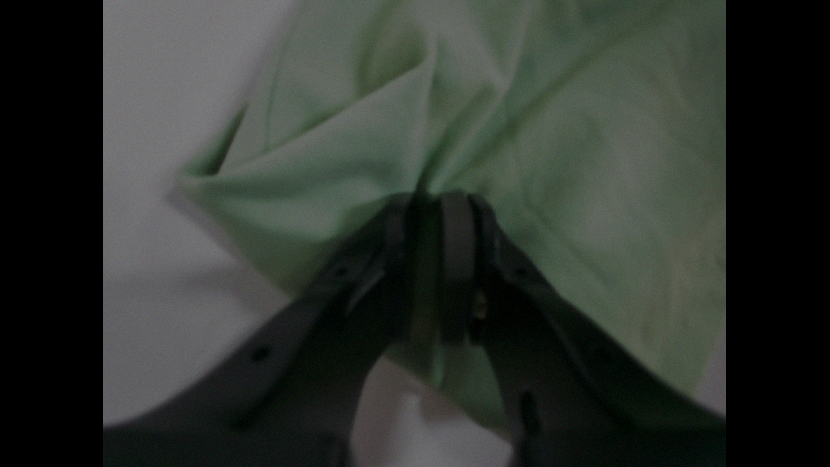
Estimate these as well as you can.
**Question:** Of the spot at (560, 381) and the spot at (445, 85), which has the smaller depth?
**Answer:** spot at (560, 381)

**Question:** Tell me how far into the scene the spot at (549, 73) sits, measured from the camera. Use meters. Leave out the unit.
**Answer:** 0.13

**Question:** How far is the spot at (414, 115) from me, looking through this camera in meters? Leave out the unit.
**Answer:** 0.11

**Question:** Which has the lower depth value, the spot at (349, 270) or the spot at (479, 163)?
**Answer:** spot at (349, 270)

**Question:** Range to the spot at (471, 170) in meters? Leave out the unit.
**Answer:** 0.12

